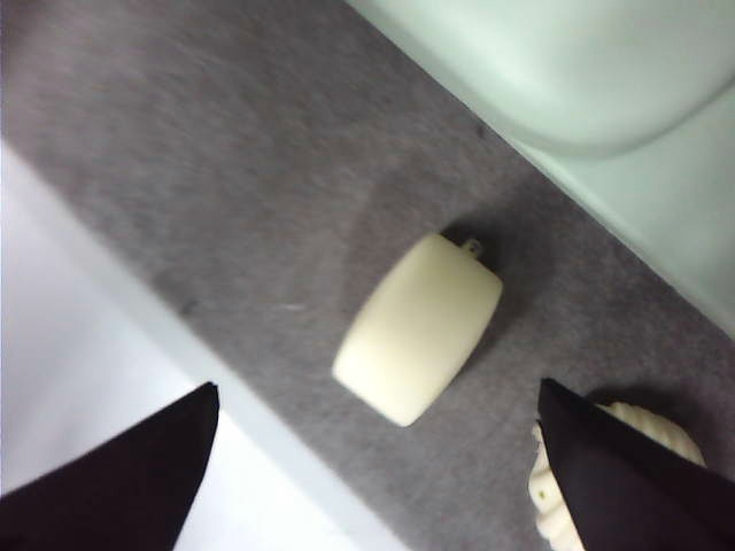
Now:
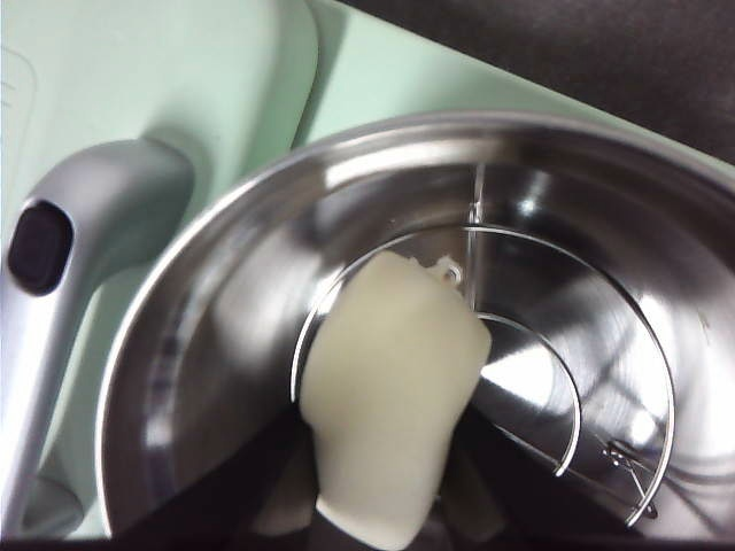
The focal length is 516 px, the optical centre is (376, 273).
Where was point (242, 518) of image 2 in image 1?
on the gripper
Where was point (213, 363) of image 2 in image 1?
out of view
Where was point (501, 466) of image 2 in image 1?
on the gripper
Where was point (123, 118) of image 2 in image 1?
out of view
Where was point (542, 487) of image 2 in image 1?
on the gripper
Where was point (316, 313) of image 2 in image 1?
out of view
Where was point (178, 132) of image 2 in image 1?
out of view
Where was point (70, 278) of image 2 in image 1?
out of view
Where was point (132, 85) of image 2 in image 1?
out of view
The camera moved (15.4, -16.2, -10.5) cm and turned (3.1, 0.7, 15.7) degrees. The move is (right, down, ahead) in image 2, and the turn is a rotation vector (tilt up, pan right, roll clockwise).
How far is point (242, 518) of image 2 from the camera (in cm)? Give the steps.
Match in image 1: it moves with the camera, so can't triangulate
Estimated depth ~ 7.0 cm
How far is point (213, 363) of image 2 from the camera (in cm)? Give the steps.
Match in image 1: out of view, so can't triangulate
Estimated depth ~ 13.6 cm
